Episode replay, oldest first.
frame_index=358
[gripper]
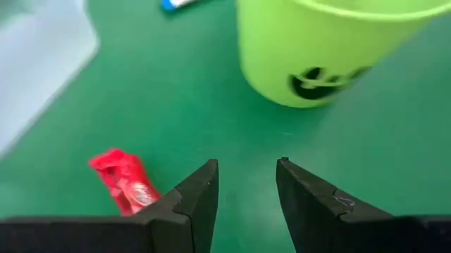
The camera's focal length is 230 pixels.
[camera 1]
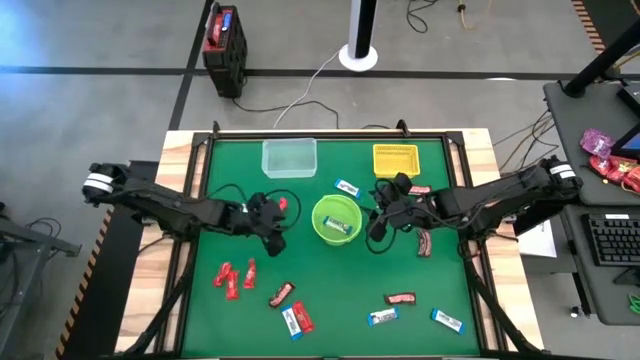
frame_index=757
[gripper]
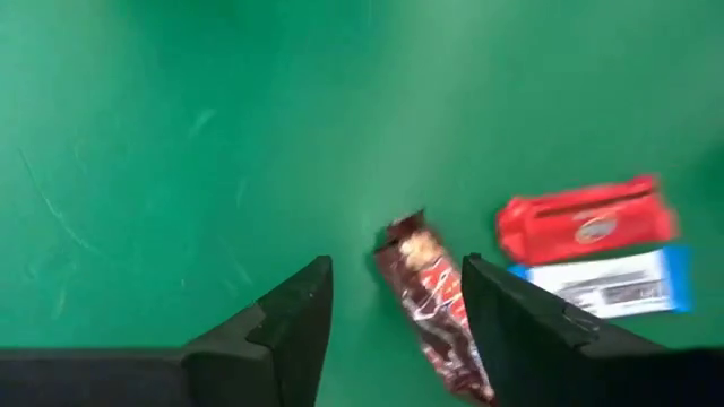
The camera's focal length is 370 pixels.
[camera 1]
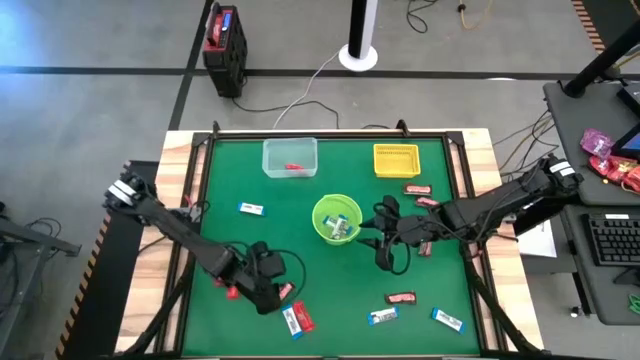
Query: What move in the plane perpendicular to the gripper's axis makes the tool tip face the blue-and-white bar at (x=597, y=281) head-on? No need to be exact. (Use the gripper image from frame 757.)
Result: right: 10 cm, down: 4 cm
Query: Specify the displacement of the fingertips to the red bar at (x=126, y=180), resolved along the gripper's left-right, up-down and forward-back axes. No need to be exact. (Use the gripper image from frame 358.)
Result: left: 8 cm, down: 4 cm, forward: 5 cm
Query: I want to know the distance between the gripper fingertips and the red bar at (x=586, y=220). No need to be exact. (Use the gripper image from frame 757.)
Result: 12 cm
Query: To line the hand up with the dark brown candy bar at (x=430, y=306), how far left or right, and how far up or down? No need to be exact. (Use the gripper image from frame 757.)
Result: right: 2 cm, down: 4 cm
